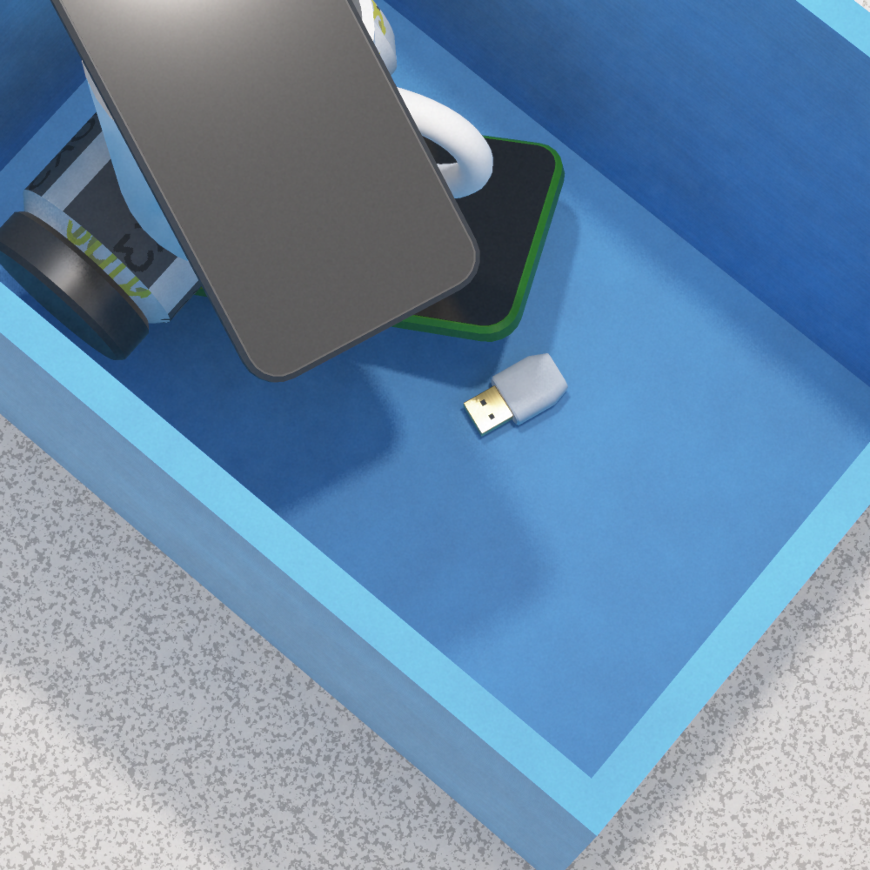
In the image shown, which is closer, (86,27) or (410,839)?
(86,27)

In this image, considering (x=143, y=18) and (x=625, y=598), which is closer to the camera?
(x=143, y=18)

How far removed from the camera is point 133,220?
29.81 inches

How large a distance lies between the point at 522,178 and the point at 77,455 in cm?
16.8

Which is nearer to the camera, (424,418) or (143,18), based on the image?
(143,18)

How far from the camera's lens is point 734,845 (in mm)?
799

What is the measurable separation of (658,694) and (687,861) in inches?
2.10

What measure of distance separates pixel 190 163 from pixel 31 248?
0.375 ft

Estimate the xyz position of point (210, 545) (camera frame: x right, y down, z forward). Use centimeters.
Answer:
(-6.0, 2.9, 67.4)

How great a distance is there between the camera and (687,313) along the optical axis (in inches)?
32.84

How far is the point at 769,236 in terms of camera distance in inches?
30.67

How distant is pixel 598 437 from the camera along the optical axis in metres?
0.82

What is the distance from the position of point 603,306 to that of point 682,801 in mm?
164

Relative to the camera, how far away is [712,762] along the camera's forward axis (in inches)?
31.67

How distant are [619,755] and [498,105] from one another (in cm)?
32.4

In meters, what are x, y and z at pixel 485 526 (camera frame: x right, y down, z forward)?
(0.016, 0.030, 0.818)

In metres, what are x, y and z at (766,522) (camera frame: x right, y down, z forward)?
(0.108, 0.028, 0.819)

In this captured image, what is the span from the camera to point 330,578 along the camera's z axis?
595 millimetres

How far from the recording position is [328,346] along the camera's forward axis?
666 mm

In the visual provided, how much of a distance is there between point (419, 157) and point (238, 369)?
0.586ft

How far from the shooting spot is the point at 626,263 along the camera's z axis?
838 mm
